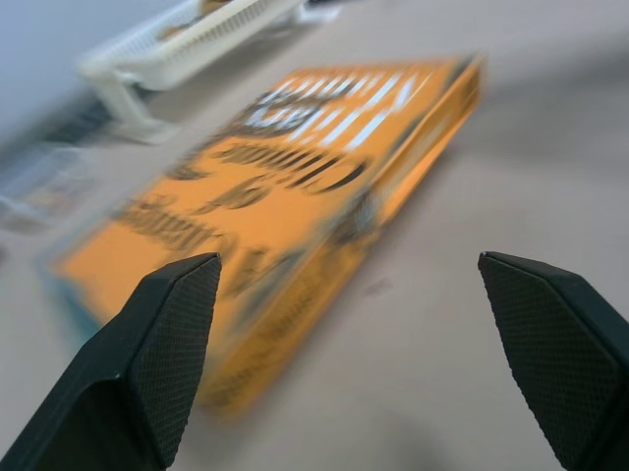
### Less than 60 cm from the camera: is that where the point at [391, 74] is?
yep

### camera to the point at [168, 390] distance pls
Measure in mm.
70

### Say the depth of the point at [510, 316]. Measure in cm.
9.0

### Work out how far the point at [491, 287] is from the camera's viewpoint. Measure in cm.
10.0

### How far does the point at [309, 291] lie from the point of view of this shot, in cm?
16.2

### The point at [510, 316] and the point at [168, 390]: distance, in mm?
76

